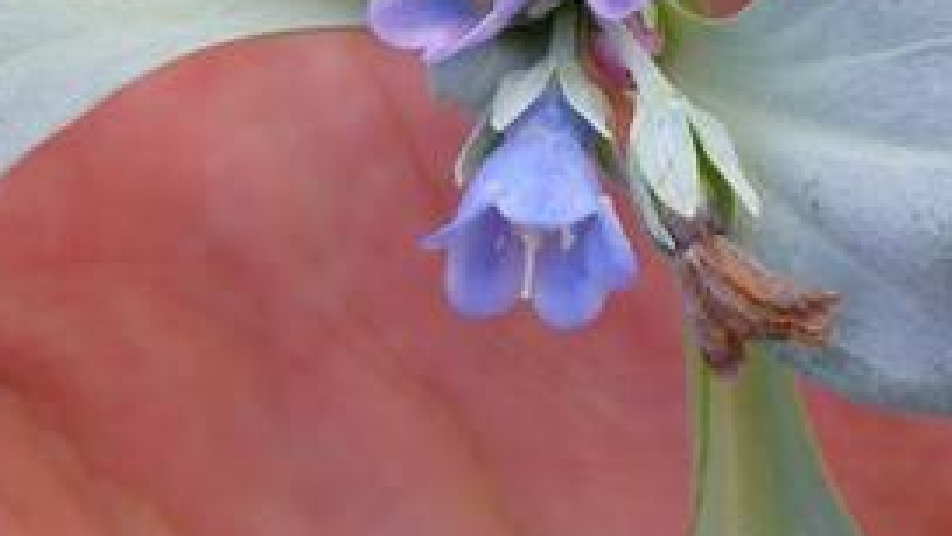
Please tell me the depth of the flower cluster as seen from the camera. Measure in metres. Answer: 0.180 metres
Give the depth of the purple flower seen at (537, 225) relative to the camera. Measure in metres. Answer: 0.171 metres
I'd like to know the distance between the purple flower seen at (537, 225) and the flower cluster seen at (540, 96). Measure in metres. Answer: 0.010 metres
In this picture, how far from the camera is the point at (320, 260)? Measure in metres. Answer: 0.248 metres
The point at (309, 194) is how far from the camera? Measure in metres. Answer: 0.250 metres
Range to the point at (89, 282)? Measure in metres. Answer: 0.237 metres
